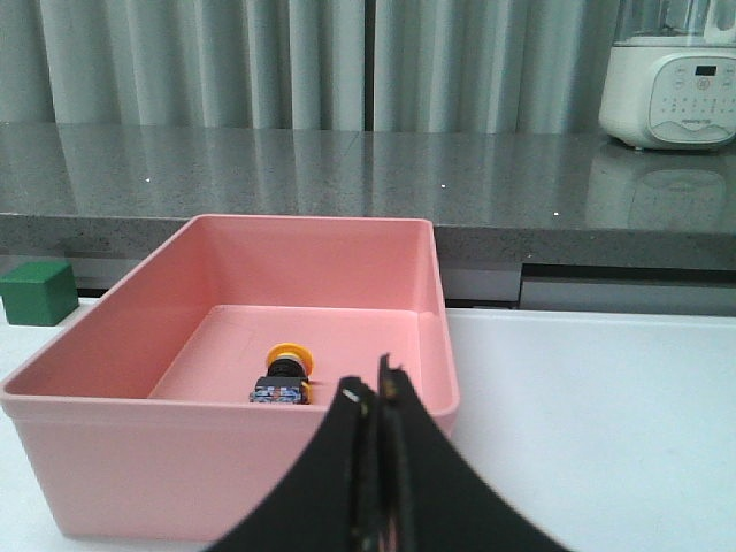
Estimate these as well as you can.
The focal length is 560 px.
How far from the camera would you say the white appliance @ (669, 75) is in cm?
85.7
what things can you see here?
a pink bin, a small part with a yellow ring, a green block, a white appliance, a curtain and a dark gripper
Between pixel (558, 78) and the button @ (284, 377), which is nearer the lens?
button @ (284, 377)
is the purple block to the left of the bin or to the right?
it's to the left, but the block is green
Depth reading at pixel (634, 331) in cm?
56.1
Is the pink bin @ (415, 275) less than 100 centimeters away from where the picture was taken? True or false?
true
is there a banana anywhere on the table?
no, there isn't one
